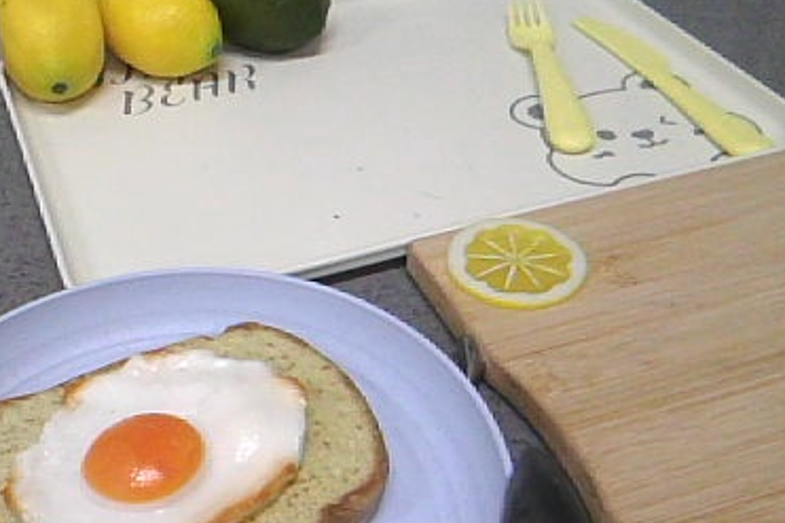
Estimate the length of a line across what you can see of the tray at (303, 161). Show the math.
Physical size ≈ 37.7 cm
Opposite edges: (38, 200), (696, 41)
Size in the image = √((696 − 38)² + (200 − 41)²) = 677 px
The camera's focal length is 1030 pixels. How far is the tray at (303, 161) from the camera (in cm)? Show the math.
Depth = focal length × physical size / size in the image = 1030 × 37.7 / 677 = 57.4 cm
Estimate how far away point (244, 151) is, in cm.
54.5
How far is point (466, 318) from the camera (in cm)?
41.8
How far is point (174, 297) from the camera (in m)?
0.423
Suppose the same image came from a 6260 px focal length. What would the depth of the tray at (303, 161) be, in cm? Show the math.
Depth = focal length × physical size / size in the image = 6260 × 37.7 / 677 = 348.6 cm
